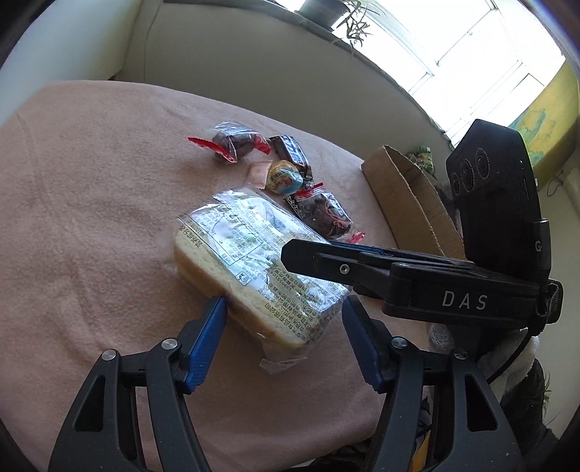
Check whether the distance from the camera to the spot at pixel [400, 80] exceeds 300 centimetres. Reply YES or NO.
NO.
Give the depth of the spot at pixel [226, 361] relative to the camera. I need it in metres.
0.138 metres.
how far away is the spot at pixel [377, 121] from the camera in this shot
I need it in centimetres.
73.4 centimetres.
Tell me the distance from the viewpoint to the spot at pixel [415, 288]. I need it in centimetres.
7.8 centimetres.
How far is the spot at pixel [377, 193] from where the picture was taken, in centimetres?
33.6 centimetres.
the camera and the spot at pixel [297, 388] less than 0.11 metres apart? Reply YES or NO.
NO.
